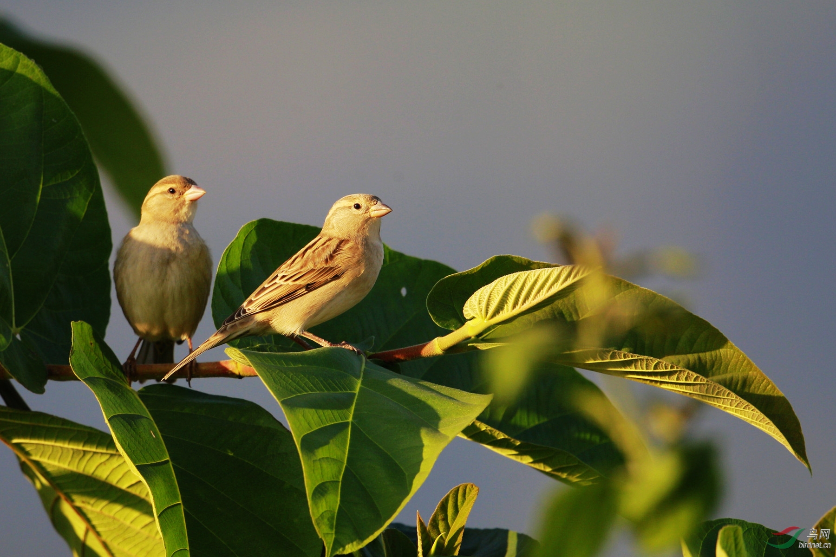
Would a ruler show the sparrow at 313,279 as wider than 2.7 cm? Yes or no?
Yes.
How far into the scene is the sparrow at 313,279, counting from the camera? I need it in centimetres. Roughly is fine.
60 cm.
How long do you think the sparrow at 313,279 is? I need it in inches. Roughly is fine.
6 in.
